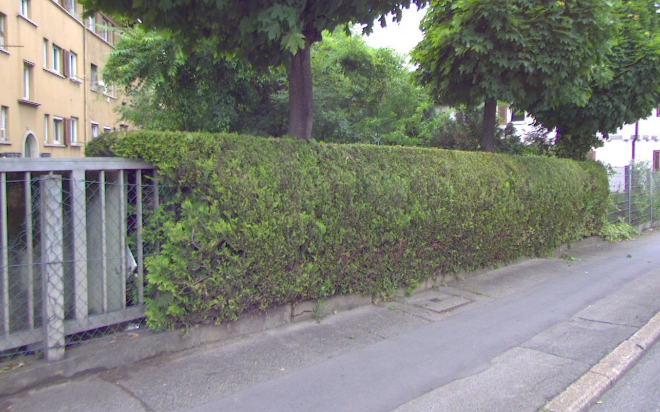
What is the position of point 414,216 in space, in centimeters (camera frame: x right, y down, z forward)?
(90, 11, 567)

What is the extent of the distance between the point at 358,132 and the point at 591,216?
5.04 metres

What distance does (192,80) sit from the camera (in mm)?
12403

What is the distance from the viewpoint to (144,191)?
11.7 feet

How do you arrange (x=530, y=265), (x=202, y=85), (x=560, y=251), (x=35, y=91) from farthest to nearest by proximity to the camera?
(x=35, y=91) > (x=202, y=85) > (x=560, y=251) > (x=530, y=265)

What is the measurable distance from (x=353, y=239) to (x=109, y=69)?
980cm

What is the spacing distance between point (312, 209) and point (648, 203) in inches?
546

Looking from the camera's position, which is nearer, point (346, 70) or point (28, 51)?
point (346, 70)

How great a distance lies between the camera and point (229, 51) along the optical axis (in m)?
5.03

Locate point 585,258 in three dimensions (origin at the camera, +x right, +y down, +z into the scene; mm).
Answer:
(4085, 797, 8875)

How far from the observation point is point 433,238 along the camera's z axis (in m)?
6.15

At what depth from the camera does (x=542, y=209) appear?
840cm

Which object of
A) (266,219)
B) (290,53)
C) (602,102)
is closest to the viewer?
(266,219)

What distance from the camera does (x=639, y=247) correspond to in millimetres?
10720

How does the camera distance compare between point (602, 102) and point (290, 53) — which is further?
point (602, 102)

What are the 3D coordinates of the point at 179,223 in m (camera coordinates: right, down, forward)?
(-1.08, 0.13, 3.57)

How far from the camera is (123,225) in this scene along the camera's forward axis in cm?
398

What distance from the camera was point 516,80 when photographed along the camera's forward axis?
7.42 metres

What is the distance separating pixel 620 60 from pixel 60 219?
10.2 metres

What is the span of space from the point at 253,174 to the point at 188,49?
69.7 inches

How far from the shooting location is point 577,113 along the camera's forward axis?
10.7 meters

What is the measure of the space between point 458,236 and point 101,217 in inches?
176

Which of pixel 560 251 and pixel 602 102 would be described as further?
pixel 602 102
